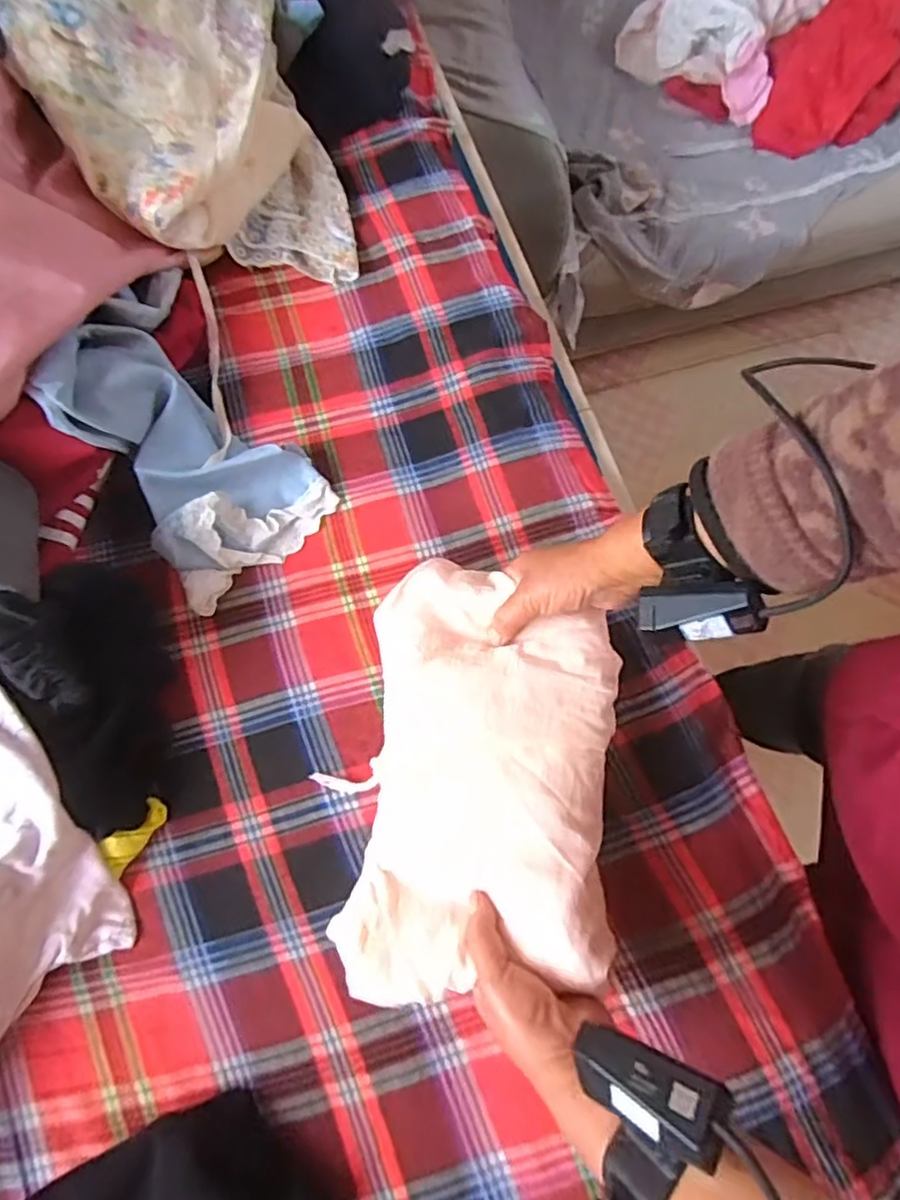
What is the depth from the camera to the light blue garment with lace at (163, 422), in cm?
60.2
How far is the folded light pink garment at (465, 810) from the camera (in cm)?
48.7
